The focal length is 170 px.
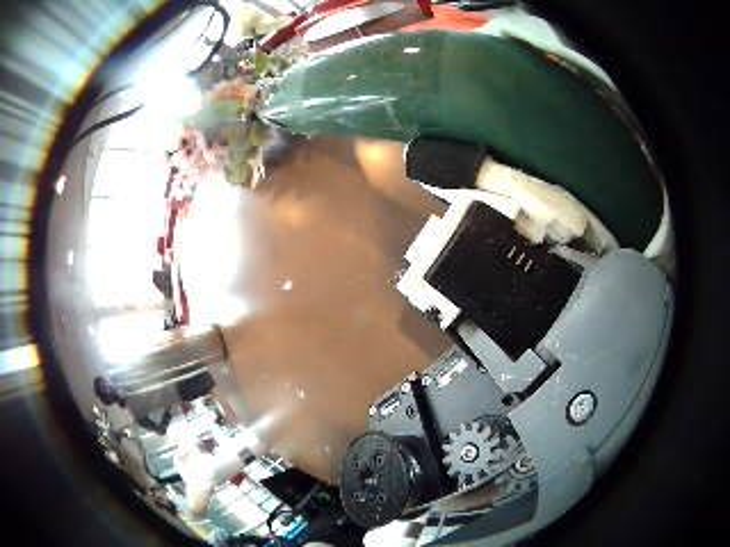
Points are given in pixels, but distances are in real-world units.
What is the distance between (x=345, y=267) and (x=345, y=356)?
8.7cm

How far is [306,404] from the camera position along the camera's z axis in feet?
0.624

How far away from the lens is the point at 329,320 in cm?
16.4

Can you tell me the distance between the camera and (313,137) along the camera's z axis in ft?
0.538

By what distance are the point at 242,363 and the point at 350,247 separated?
1.014 ft

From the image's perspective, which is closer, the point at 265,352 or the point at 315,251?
the point at 315,251

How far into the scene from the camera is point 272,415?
240 mm

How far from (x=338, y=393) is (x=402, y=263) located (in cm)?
15.6

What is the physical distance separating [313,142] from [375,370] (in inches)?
9.72

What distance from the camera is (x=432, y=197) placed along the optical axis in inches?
4.64

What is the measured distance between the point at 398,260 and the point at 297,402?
0.238 meters

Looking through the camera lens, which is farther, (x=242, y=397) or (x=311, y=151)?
(x=242, y=397)

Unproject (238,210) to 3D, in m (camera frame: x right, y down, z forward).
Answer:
(-0.195, -0.095, 0.234)

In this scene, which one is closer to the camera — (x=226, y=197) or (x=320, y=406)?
(x=320, y=406)

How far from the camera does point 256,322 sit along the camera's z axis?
222 millimetres

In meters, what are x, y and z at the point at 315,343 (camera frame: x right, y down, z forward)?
(-0.046, 0.079, 0.173)

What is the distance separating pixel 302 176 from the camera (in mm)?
172

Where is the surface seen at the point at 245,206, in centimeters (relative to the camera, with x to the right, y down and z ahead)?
(-17.4, -9.7, 22.4)

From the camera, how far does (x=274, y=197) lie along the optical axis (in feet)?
0.631

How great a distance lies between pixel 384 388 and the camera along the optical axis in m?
0.142

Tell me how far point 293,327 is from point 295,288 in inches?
1.86

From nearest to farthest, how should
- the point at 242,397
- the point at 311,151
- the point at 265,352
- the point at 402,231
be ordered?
1. the point at 402,231
2. the point at 311,151
3. the point at 265,352
4. the point at 242,397

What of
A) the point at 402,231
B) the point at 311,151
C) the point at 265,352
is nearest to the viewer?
the point at 402,231
